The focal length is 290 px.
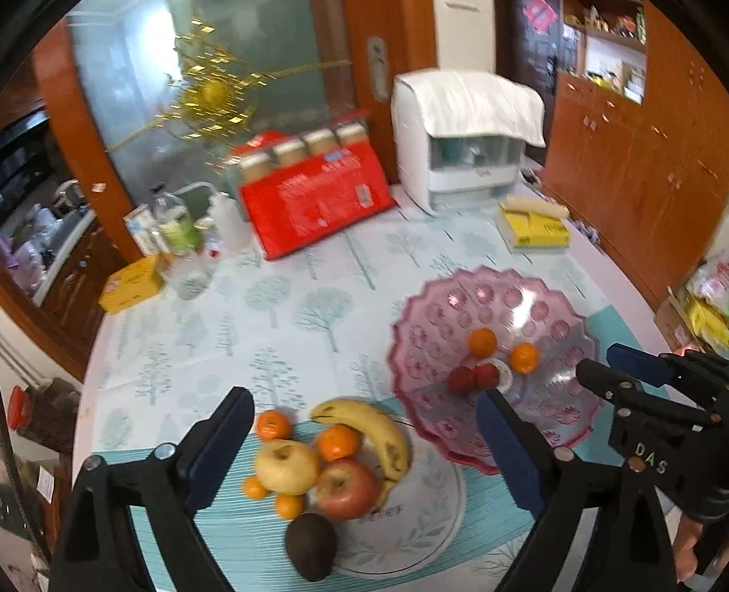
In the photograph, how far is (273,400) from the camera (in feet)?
1.191

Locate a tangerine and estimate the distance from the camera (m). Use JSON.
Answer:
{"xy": [338, 441], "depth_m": 0.288}

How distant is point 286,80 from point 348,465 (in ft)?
2.285

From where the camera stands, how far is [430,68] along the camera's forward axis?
0.497 m

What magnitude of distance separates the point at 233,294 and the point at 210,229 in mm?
191

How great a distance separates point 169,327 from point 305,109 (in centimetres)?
54.3

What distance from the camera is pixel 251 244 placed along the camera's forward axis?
599 millimetres

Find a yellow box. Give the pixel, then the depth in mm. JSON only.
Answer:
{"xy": [132, 284], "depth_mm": 502}

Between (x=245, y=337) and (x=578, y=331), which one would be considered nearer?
(x=578, y=331)

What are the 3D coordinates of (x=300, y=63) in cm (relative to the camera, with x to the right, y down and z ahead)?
(-13.6, -50.6, 47.7)

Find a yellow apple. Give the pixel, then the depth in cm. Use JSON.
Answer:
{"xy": [287, 465], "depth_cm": 25.0}

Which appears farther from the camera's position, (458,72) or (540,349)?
(458,72)

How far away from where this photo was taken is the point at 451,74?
0.403 meters

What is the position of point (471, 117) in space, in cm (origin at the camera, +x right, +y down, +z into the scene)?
(18.3, -31.1, 41.4)

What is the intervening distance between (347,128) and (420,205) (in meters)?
0.221

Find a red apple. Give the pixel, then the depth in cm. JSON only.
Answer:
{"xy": [347, 487], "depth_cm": 23.6}

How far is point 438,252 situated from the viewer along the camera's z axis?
1.712 feet

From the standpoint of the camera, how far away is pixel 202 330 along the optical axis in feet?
1.492

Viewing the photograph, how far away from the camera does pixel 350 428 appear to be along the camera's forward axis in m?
0.311

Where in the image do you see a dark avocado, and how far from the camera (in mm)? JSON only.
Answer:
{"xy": [311, 544], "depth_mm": 200}

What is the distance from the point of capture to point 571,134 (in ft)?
4.721

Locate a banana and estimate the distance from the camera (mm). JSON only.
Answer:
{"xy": [373, 432], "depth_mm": 299}

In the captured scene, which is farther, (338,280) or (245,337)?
(338,280)
